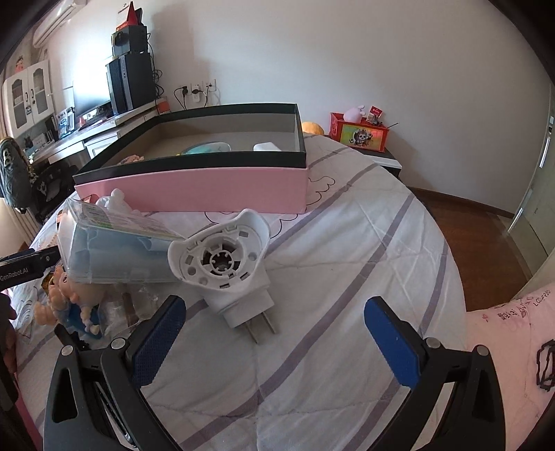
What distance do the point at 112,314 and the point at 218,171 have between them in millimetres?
135

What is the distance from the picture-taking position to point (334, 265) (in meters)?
0.147

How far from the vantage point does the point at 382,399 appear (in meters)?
0.079

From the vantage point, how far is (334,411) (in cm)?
7.8

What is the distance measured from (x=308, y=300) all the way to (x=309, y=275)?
0.062 feet

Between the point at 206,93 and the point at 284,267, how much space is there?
138.9cm

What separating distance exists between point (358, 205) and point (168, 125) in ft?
1.207

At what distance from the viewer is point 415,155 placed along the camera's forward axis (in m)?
1.256

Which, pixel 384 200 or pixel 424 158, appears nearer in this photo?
pixel 384 200

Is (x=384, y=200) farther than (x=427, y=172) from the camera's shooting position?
No

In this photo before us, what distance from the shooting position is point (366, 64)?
0.878m

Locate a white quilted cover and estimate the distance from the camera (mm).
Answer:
(347, 277), 139 mm

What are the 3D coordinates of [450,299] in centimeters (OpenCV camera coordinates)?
(13.6, 4.8, 11.7)

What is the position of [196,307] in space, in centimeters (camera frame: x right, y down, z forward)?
(-5.0, 4.5, 12.6)

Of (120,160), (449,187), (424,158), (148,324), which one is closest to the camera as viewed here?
(148,324)

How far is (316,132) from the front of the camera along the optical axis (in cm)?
99.9

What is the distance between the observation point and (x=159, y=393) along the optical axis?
8.3cm

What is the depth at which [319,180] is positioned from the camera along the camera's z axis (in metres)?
0.228
